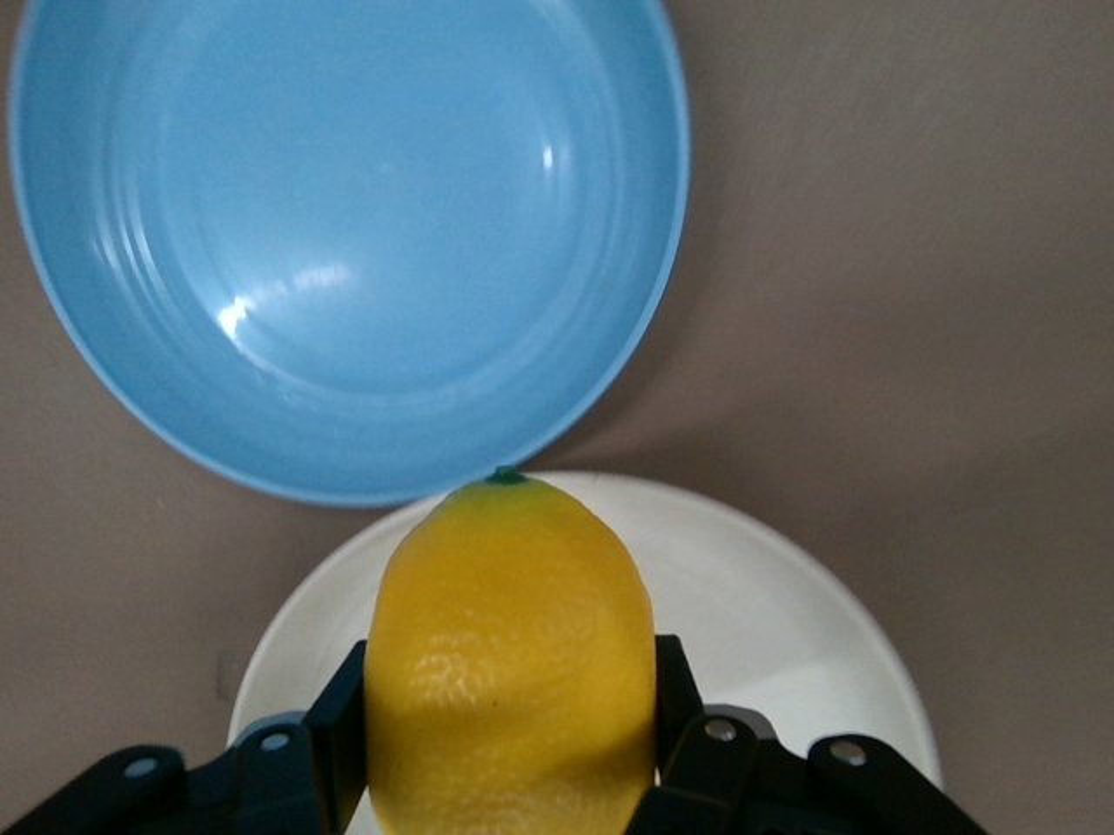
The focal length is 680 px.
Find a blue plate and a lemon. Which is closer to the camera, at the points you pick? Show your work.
Blue plate: pixel (354, 242), depth: about 21.2 cm
Lemon: pixel (509, 661), depth: about 11.3 cm
Depths: 11.3 < 21.2
Answer: lemon
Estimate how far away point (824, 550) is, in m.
0.21
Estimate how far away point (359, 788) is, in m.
0.13
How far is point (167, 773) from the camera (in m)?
0.10
